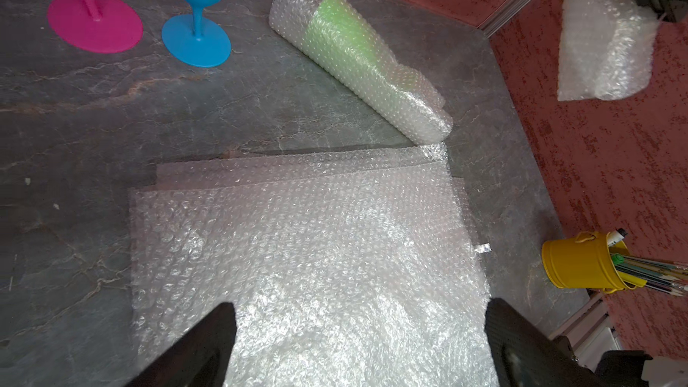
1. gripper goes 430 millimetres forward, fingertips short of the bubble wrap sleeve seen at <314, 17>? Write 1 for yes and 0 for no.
0
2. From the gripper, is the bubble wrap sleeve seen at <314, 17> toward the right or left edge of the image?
Left.
